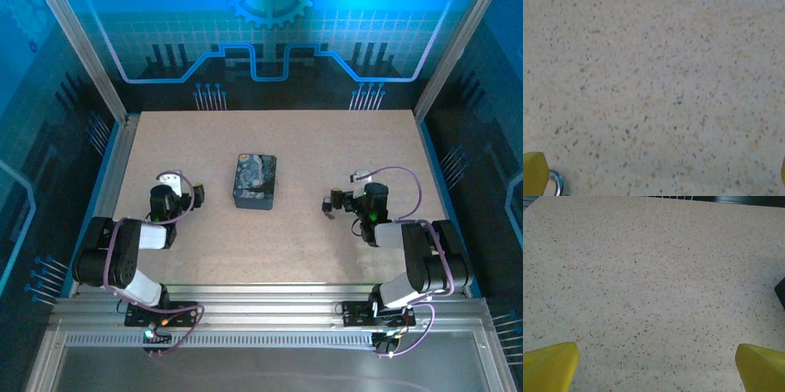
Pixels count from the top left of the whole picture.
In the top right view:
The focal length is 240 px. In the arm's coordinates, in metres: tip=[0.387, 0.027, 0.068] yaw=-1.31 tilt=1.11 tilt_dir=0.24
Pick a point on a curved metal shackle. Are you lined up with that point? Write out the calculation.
Curved metal shackle: at (557, 195)
Going straight down, the gripper lands at: (659, 194)
Offset right in the image ~ -0.060 m
Offset up in the image ~ -0.001 m
Image right, in the arm's axes = (cos(yaw), sin(yaw)) = (cos(-1.31), sin(-1.31)) = (0.258, -0.966)
Image up, in the arm's axes = (-sin(yaw), cos(yaw)) = (0.966, 0.258)
Move = offset right * image right + offset up * image up = -0.060 * (0.258, -0.966) + (-0.001) * (0.966, 0.258) = (-0.016, 0.058) m
Target = tip + move = (0.387, 0.027) + (-0.016, 0.058) = (0.371, 0.085) m
Length of the move = sqrt((-0.016)**2 + 0.058**2) = 0.060 m
Lined up (within 0.02 m)? 0.060 >= 0.02, so no
